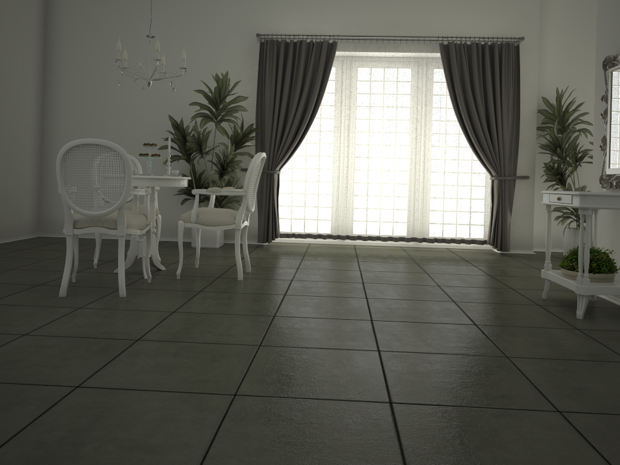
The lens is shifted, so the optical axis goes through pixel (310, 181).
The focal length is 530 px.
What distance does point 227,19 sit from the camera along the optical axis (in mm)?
6935

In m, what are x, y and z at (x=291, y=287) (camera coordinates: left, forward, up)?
(0.14, 4.13, -0.81)

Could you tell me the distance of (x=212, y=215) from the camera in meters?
4.35

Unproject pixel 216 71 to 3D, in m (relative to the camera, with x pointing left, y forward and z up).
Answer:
(1.22, 6.94, 1.44)

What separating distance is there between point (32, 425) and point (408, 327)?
197cm

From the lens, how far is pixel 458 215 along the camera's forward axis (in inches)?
263

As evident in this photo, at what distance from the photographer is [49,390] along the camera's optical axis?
202 cm

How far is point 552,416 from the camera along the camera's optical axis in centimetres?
192

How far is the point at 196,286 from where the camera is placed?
4049 mm

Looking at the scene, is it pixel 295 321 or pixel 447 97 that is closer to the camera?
pixel 295 321

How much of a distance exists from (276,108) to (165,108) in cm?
151

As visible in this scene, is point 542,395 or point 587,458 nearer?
point 587,458

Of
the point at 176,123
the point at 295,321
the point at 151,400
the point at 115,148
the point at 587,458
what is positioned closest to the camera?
the point at 587,458

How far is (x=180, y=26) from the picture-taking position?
22.9 ft

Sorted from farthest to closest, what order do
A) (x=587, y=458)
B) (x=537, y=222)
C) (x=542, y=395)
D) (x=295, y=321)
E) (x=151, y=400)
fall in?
(x=537, y=222)
(x=295, y=321)
(x=542, y=395)
(x=151, y=400)
(x=587, y=458)

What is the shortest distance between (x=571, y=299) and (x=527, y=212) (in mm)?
2894

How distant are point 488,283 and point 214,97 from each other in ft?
11.5

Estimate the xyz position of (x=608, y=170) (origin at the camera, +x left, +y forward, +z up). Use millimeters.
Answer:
(-2202, 3947, 85)

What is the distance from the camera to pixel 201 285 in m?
4.10

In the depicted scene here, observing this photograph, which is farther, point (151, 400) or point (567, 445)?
point (151, 400)

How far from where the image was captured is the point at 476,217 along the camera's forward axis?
6728 millimetres

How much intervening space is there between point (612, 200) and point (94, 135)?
19.8 feet

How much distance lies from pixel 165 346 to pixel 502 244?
4920 mm
